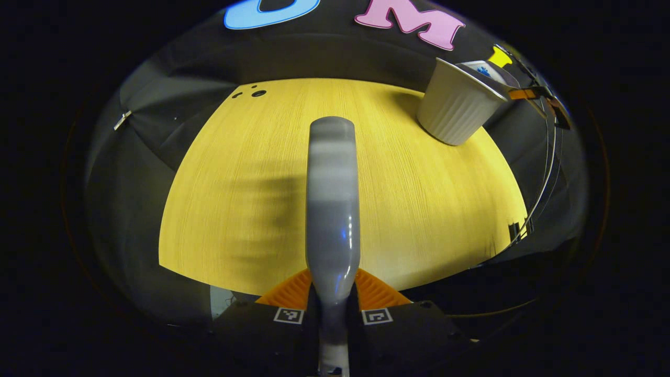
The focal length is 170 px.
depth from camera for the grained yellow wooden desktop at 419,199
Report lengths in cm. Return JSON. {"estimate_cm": 30.0}
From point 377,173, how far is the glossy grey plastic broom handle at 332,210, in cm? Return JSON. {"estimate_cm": 23.5}
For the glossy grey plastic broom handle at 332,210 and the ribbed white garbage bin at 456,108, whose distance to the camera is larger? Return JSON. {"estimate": "ribbed white garbage bin"}
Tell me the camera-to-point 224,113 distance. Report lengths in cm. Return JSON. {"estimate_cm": 39.4}
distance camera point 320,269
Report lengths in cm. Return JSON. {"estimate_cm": 9.6}
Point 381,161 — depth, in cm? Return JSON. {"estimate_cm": 33.2}
